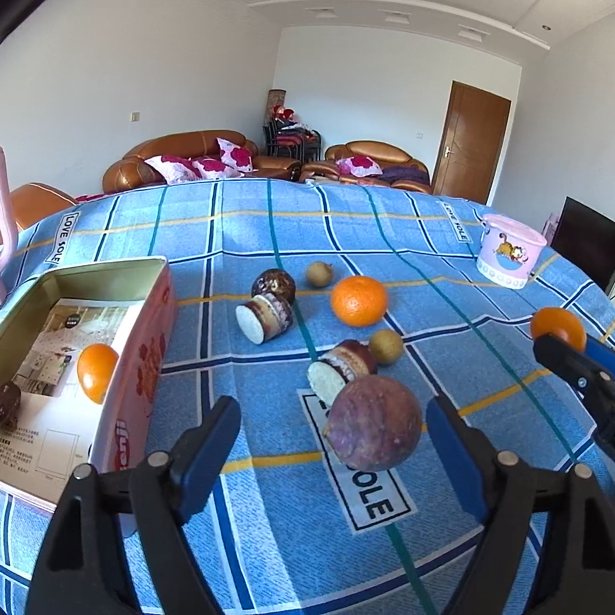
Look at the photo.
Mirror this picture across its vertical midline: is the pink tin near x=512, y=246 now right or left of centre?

left

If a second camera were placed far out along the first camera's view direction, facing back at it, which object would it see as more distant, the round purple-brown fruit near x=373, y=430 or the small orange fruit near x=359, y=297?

the round purple-brown fruit

